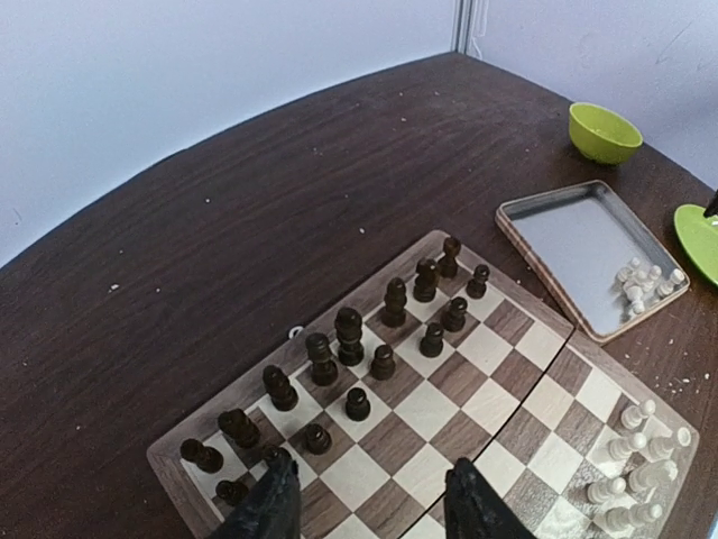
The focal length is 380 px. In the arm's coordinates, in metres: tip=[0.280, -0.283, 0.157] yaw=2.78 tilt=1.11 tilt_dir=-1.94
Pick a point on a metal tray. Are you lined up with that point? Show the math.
Metal tray: at (577, 233)
Where the gripper would land if lowered straight down: (371, 510)
Gap right in the image ~ 0.218 m
Gap up in the image ~ 0.247 m
Image right, in the arm's axes = (cos(yaw), sin(yaw)) = (cos(2.78), sin(2.78)) = (-0.935, 0.354)
Image up, in the arm's axes = (-sin(yaw), cos(yaw)) = (-0.354, -0.935)
Move = gap right * image right + gap up * image up = 0.218 * (-0.935, 0.354) + 0.247 * (-0.354, -0.935) = (-0.291, -0.154) m
Target = tip + move = (0.280, -0.283) + (-0.291, -0.154) = (-0.011, -0.437) m
Length of the move = sqrt((-0.291)**2 + (-0.154)**2) = 0.329 m
Lined up (within 0.02 m)? 0.329 >= 0.02, so no
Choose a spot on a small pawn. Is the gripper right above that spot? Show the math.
Small pawn: at (383, 365)
Where the gripper would land if lowered straight down: (371, 510)
Gap right in the image ~ 0.007 m
Gap up in the image ~ 0.085 m
Image right, in the arm's axes = (cos(yaw), sin(yaw)) = (cos(2.78), sin(2.78)) = (-0.935, 0.354)
Image up, in the arm's axes = (-sin(yaw), cos(yaw)) = (-0.354, -0.935)
Move = gap right * image right + gap up * image up = 0.007 * (-0.935, 0.354) + 0.085 * (-0.354, -0.935) = (-0.037, -0.077) m
Target = tip + move = (0.280, -0.283) + (-0.037, -0.077) = (0.243, -0.360) m
Length of the move = sqrt((-0.037)**2 + (-0.077)**2) = 0.085 m
Lined up (within 0.02 m)? 0.085 >= 0.02, so no
